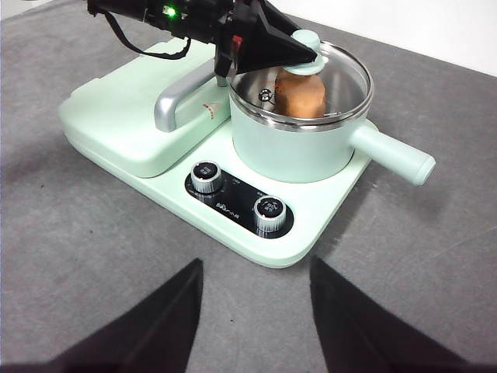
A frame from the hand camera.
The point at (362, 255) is 0.0 in above the table.
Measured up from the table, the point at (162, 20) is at 8.2 in.
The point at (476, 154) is 0.0 in above the table.
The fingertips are 9.5 in off the table.
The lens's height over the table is 14.0 in.
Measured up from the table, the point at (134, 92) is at 3.4 in.
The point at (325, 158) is 3.5 in above the table.
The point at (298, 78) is 5.8 in above the table.
